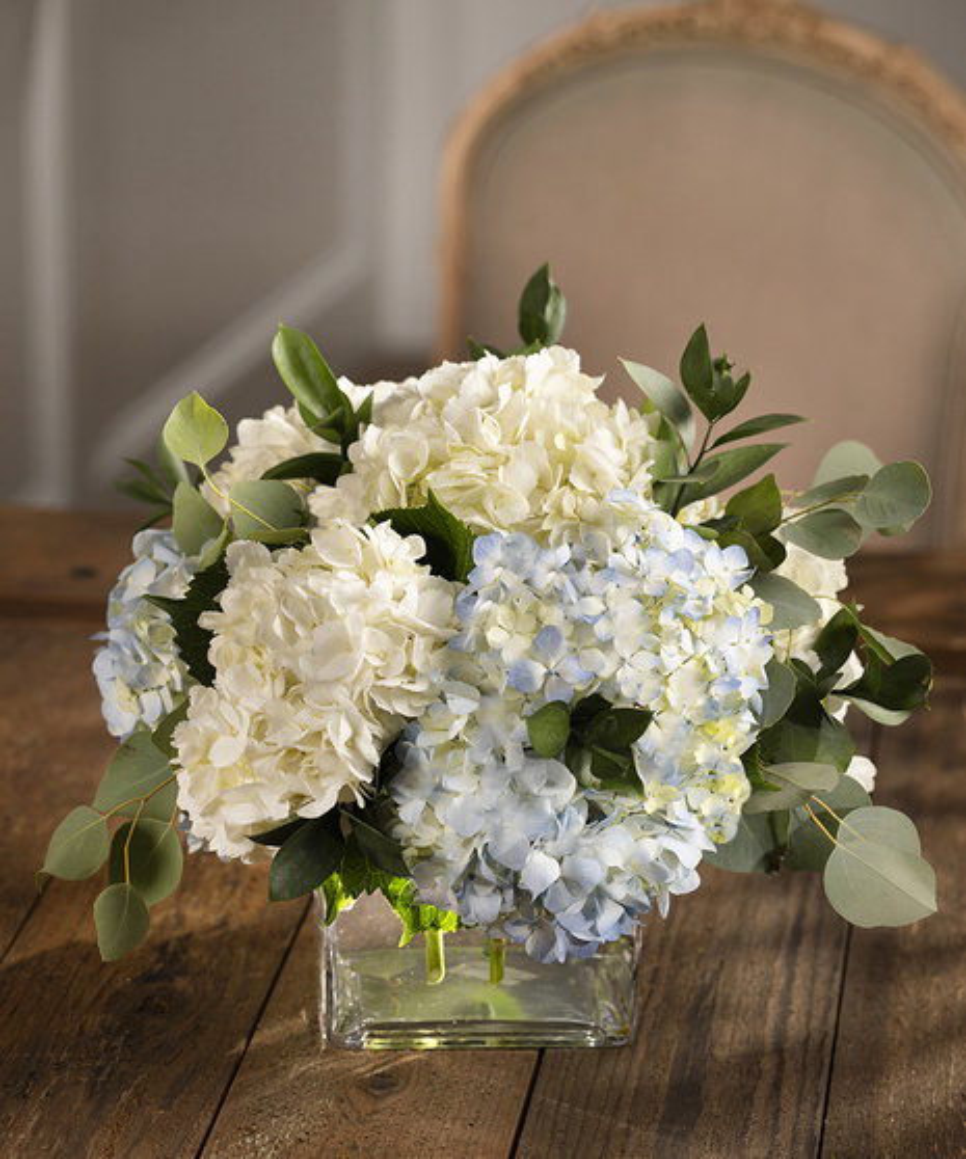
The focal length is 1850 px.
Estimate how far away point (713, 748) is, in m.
0.72
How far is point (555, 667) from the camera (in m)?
0.70
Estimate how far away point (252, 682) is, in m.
0.71
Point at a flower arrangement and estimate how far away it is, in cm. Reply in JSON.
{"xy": [495, 653], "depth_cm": 70.6}
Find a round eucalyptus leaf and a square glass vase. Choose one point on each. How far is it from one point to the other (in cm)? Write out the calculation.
Round eucalyptus leaf: at (146, 858), depth ≈ 81.8 cm
Square glass vase: at (466, 989), depth ≈ 85.9 cm
Offset across the image ≈ 15.7 cm
Depth offset = 85.9 - 81.8 = 4.1 cm
Total distance = √(offset across the image² + depth offset²) = √(15.7² + 4.1²) = 16.2 cm
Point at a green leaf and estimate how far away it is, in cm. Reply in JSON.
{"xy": [879, 871], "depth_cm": 79.0}
